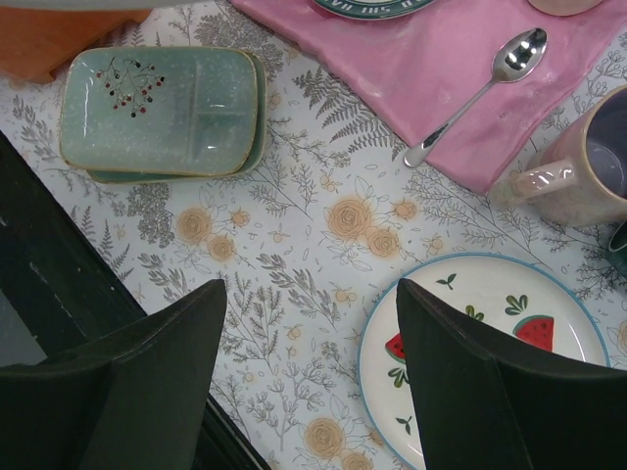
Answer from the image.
How far is it from the spot at pixel (510, 44) over to the spot at pixel (470, 344) in cm? Leave out the unit. 37.4
Is the gap between the camera and the spot at pixel (416, 380) smaller than 22 cm? Write 1 for yes and 0 for no. 1
How far away from the viewer does the spot at pixel (20, 117) sit in cm? Leave out the unit. 48.3
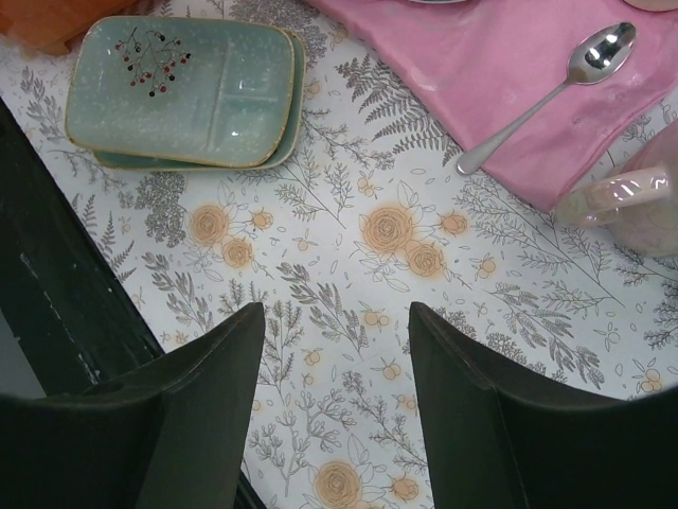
How far is it from the spot at pixel (546, 21) over to the spot at pixel (589, 488) in cm? Leave out the unit. 40.2
Is the gap between the camera and the spot at pixel (56, 263) smaller than 90 cm? Write 1 for yes and 0 for no. 1
How far away from the viewer does the spot at pixel (378, 354) sit in cm? Leave out the unit. 35.2
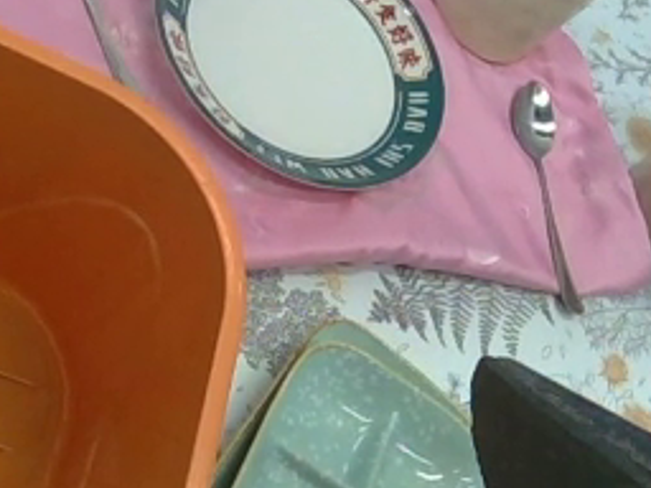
How far is it from the spot at pixel (481, 255) over to the spot at pixel (560, 362) in cm? Leave out the unit. 8.6
Is the gap between the camera and the spot at pixel (481, 255) smaller than 28 cm? Write 1 for yes and 0 for no. 0
How far away from the viewer does the spot at pixel (339, 377) sit in cm? Leave out the unit. 51.9
